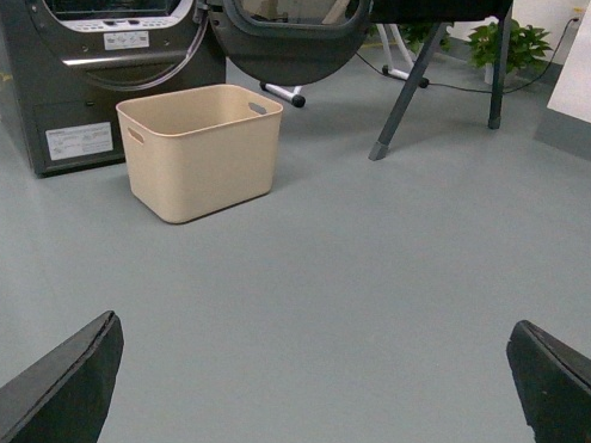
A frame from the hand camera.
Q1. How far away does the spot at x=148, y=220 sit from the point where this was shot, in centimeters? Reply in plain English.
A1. The range from the camera to the spot at x=148, y=220 is 118.1 centimeters.

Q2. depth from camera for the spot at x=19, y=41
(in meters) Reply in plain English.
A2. The spot at x=19, y=41 appears at a camera distance of 1.110 meters.

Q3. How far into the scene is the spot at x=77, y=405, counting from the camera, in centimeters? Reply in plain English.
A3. The spot at x=77, y=405 sits 7.8 centimeters from the camera.

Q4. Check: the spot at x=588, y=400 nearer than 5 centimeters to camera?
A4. no

